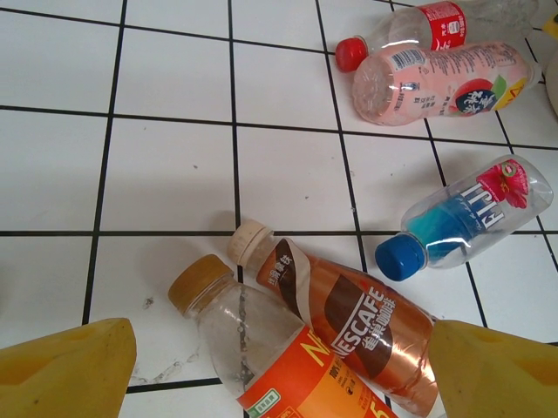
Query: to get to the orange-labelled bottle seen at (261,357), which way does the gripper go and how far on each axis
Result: 10 mm to the left, 80 mm down and 61 mm forward.
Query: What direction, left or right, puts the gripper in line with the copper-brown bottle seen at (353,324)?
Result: Right.
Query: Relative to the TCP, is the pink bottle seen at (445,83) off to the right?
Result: Yes.
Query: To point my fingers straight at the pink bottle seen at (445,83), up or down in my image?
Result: Up.
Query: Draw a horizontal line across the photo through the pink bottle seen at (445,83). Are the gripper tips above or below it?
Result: Below.
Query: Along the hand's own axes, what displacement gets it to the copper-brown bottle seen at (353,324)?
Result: 43 mm to the right, 77 mm down and 82 mm forward.
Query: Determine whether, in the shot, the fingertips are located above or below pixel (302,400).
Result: Above.
